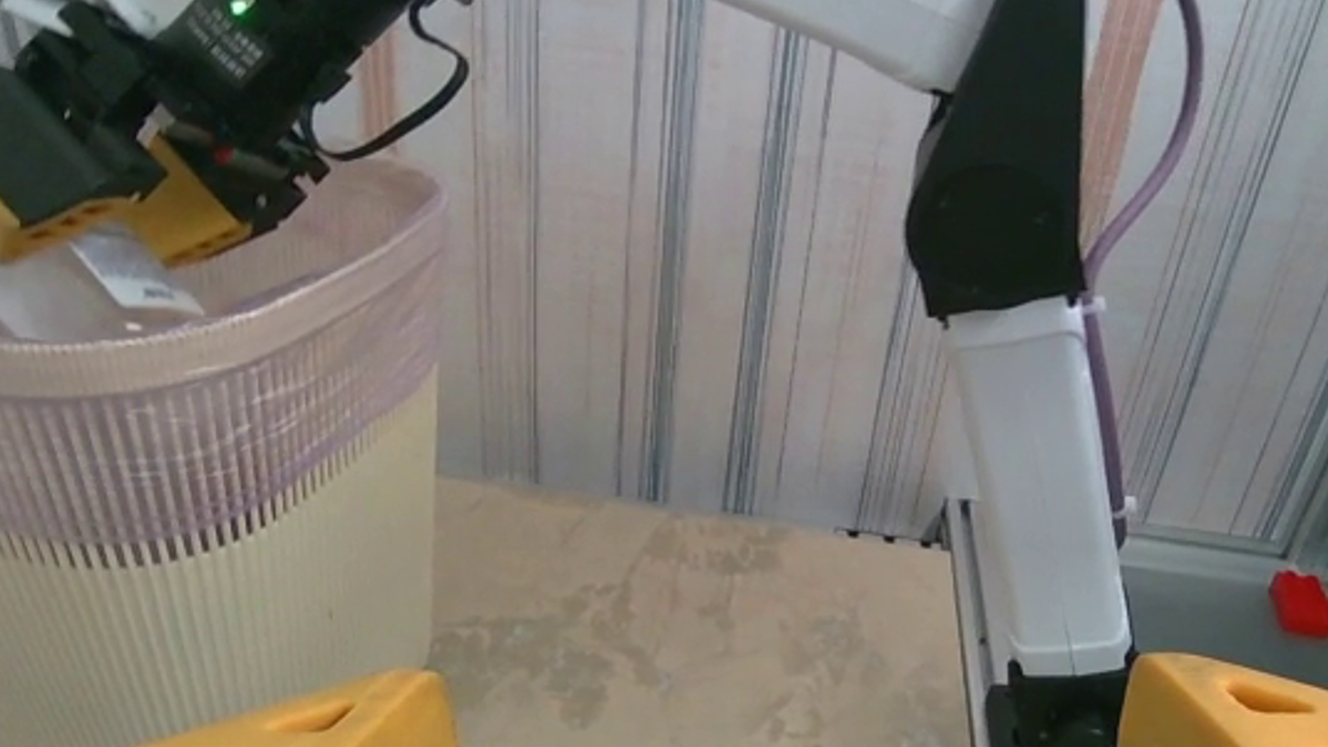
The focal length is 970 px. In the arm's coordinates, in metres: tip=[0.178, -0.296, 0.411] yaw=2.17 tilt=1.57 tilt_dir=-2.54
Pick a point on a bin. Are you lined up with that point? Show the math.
Bin: pixel (209, 509)
Spot straight below the gripper: below the picture
Error right in the picture ≈ -0.210 m
Error up in the picture ≈ 0.239 m
Picture right, in the arm's axes = (cos(yaw), sin(yaw)) = (cos(2.17), sin(2.17)) = (-0.564, 0.826)
Picture up, in the arm's axes = (-sin(yaw), cos(yaw)) = (-0.826, -0.564)
Move = error right × picture right + error up × picture up = -0.210 × (-0.564, 0.826) + 0.239 × (-0.826, -0.564) = (-0.079, -0.308) m
Goal = tip + move = (0.178, -0.296) + (-0.079, -0.308) = (0.099, -0.604) m
Distance to move = √((-0.079)² + (-0.308)²) = 0.318 m
Lined up (within 0.02 m)? 0.318 ≥ 0.02, so no
